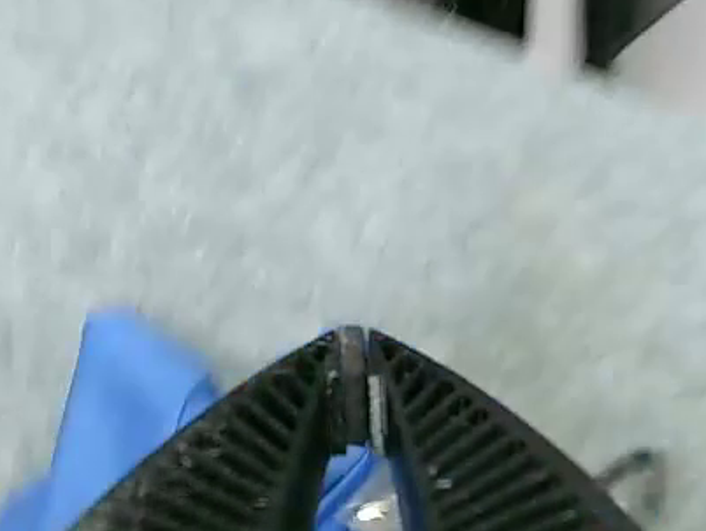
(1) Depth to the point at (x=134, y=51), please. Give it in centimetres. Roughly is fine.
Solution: 37 cm
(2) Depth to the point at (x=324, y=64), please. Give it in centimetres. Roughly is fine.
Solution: 40 cm
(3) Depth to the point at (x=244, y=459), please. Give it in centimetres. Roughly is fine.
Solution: 10 cm
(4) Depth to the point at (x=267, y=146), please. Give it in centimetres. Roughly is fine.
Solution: 38 cm
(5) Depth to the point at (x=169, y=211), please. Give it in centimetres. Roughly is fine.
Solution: 35 cm
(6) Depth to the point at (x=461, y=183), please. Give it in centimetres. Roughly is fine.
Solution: 40 cm
